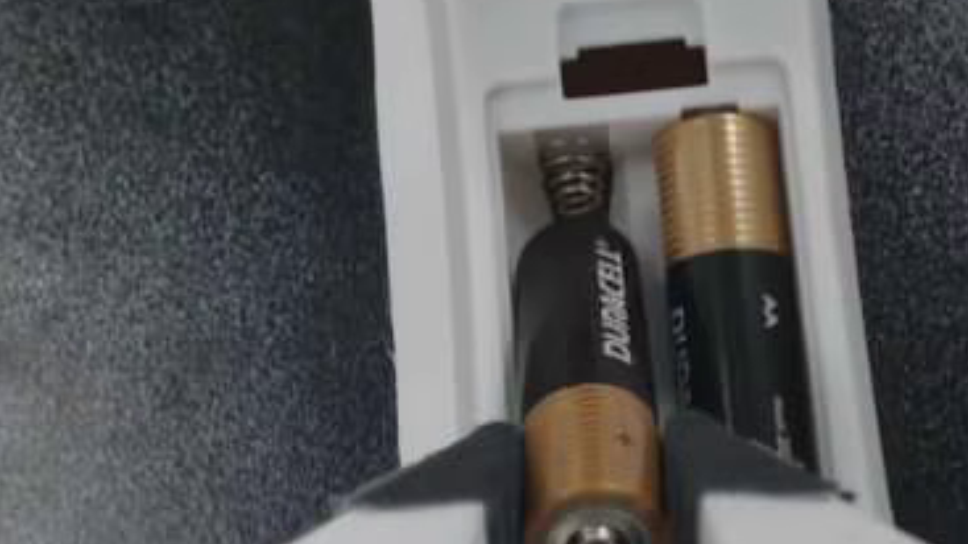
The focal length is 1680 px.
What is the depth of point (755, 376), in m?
0.17
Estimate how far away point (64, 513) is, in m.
0.20
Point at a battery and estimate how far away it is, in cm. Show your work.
Position in the image: (734, 315)
Edge pixels: (668, 301), (796, 285)
Apparent span = √((796 - 668)² + (301 - 285)²) = 129 px
Actual span ≈ 1.3 cm
Distance from the camera = focal length × actual span / apparent span = 1680 × 1.3 / 129 = 16.9 cm
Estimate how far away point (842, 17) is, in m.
0.20
